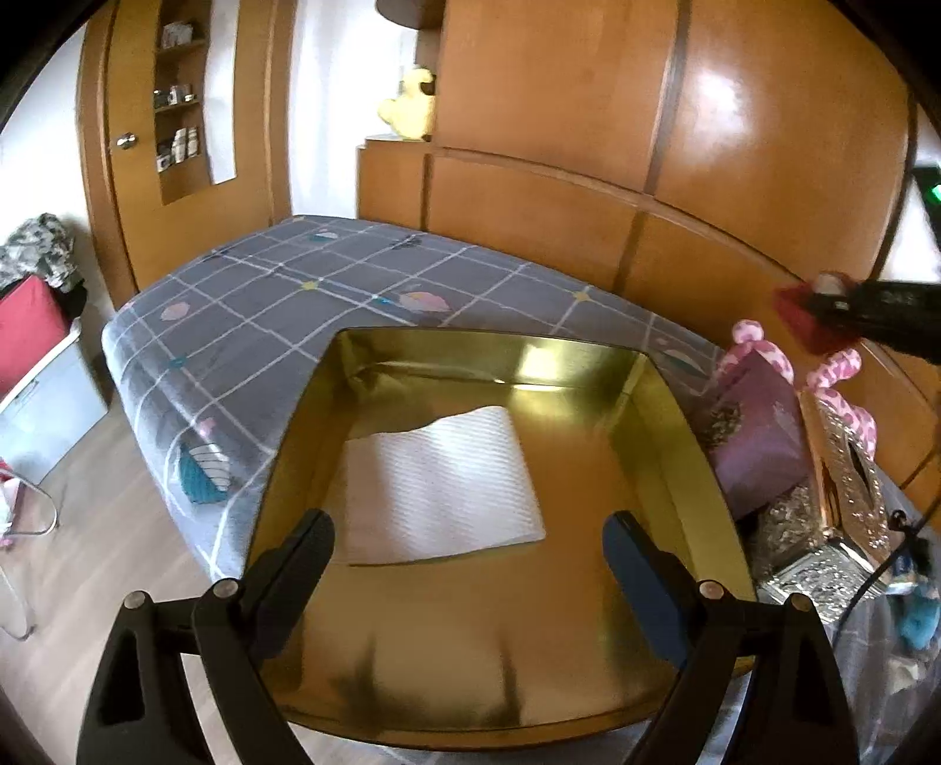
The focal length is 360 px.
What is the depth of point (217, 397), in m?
0.28
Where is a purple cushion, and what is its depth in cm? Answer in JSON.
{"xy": [759, 429], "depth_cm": 18.0}
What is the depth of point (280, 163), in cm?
131.7
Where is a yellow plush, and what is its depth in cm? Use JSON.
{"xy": [411, 105], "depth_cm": 52.1}
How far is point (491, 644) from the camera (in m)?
0.17
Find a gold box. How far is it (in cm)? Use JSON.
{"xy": [487, 338], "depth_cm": 30.1}
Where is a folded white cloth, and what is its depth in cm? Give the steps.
Pixel: (441, 483)
Endpoints: (340, 506), (527, 471)
Size in pixels = √((527 - 340)² + (506 - 471)²) = 190 px
Physical size ≈ 12.5 cm
Distance from the camera = focal length · physical size / size in pixels = 360 · 12.5 / 190 = 23.7 cm
